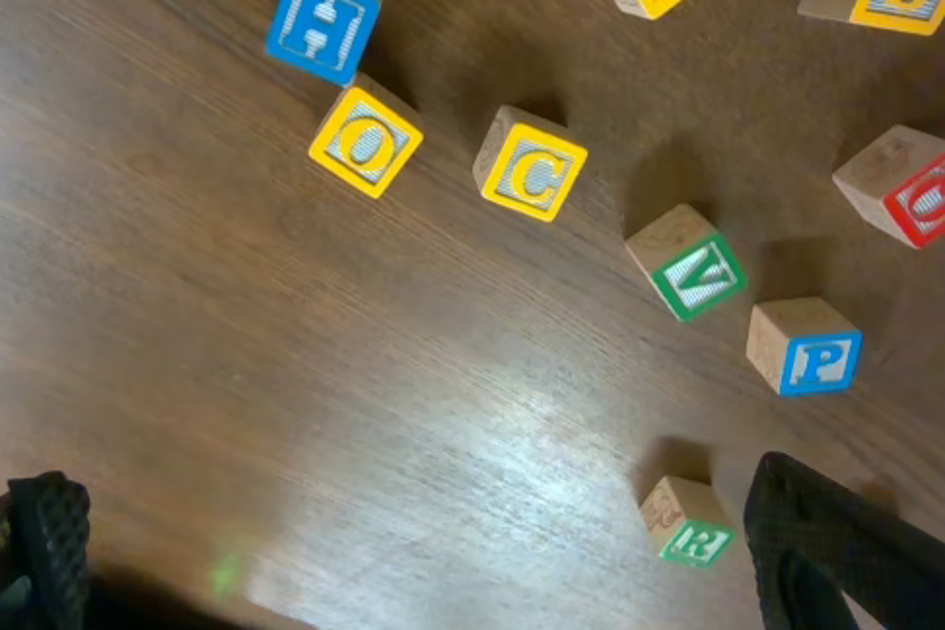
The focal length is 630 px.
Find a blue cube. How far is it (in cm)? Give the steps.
Location: (325, 20)
Opposite edges: (280, 5), (366, 41)
Size in the image = √((366 − 280)² + (41 − 5)²) = 93 px
Real size ≈ 2.9 cm
Distance from the camera = focal length × real size / size in the image = 630 × 2.9 / 93 = 19.6 cm
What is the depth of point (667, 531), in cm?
32.4
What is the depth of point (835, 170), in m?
0.26
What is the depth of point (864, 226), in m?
0.27
